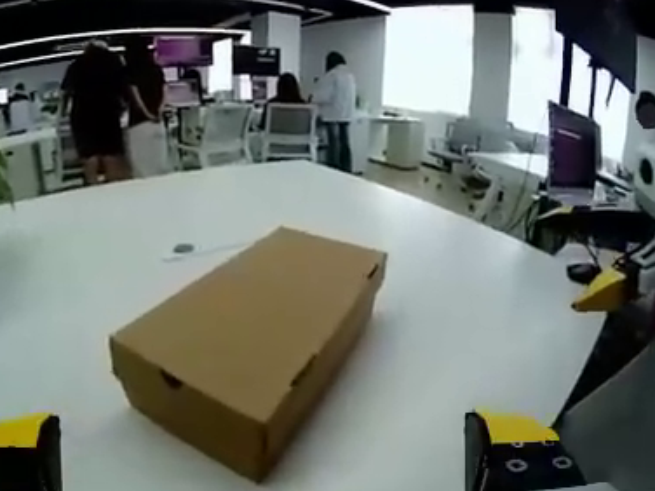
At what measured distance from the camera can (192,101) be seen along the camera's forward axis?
3380mm

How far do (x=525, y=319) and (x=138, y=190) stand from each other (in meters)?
0.985

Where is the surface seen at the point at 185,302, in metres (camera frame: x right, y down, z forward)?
(-0.131, 0.053, 0.323)

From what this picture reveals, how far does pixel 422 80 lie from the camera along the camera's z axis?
5217 mm

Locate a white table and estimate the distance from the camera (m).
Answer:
(427, 312), 0.514 m

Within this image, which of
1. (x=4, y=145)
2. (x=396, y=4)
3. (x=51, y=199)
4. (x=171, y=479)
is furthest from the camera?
(x=396, y=4)

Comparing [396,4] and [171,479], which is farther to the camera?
[396,4]

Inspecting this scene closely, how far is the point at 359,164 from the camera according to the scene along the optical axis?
453.2cm

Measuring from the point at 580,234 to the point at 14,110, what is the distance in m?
5.914

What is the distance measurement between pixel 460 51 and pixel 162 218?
533.9 centimetres

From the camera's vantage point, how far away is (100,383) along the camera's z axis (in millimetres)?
314

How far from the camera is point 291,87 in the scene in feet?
10.449

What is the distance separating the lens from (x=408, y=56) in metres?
5.285

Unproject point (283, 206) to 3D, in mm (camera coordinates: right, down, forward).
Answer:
(-106, -95, 885)

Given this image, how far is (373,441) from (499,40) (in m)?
5.487

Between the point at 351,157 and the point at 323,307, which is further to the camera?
the point at 351,157

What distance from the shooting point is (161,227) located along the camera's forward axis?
709mm

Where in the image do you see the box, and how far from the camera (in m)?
(249, 343), 0.283 m

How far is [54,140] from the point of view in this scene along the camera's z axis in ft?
7.753
